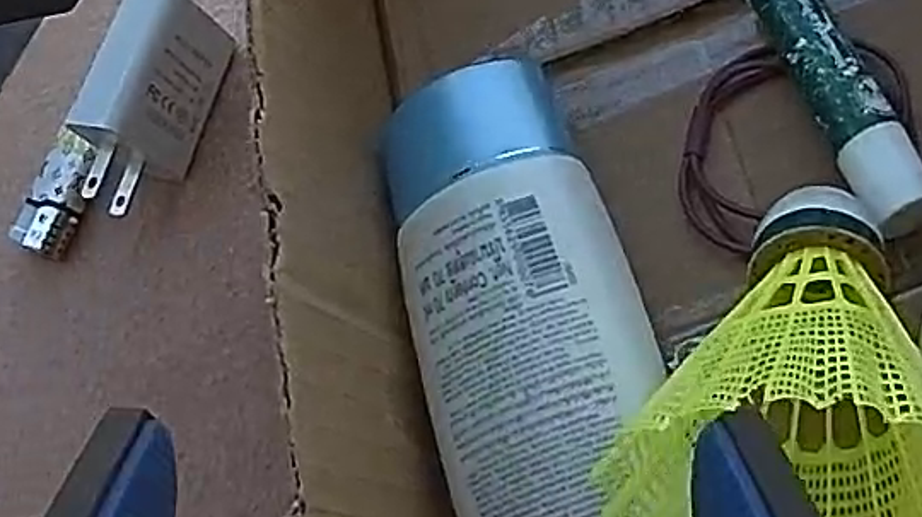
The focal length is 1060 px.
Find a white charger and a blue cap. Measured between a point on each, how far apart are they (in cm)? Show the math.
White charger: pixel (152, 84), depth ≈ 28.7 cm
Blue cap: pixel (478, 125), depth ≈ 22.6 cm
Gap in the image plane ≈ 8.8 cm
Depth gap = 28.7 − 22.6 = 6.1 cm
Straight-line distance = √(gap in the image plane² + depth gap²) = √(8.8² + 6.1²) = 10.7 cm
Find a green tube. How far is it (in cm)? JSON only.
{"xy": [827, 67], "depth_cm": 20.8}
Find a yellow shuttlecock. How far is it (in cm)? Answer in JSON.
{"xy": [835, 391], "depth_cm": 15.1}
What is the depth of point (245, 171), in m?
0.295
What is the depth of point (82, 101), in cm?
28.8
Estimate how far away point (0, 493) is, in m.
0.285
